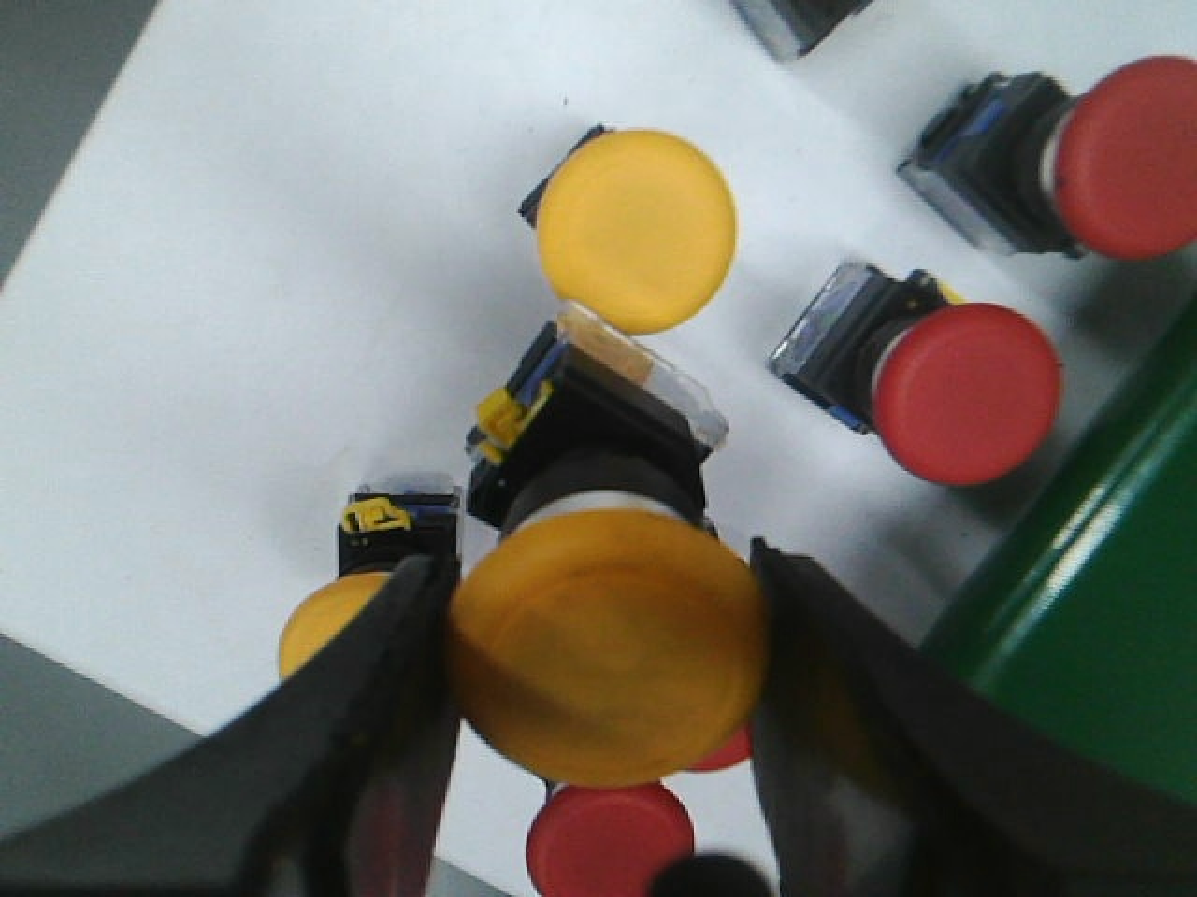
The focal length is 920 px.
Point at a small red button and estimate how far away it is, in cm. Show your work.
Pixel: (608, 841)
Opposite edges: (528, 840), (692, 840)
Apparent span = 692 - 528 = 164 px
Real span ≈ 3.7 cm
Depth = focal length × real span / apparent span = 920 × 3.7 / 164 = 20.8 cm
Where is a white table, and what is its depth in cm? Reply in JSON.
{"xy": [244, 335], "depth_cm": 24.8}
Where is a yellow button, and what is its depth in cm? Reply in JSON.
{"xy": [605, 645], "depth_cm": 10.5}
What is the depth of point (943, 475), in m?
0.193
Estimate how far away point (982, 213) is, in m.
0.231
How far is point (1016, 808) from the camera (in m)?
0.060
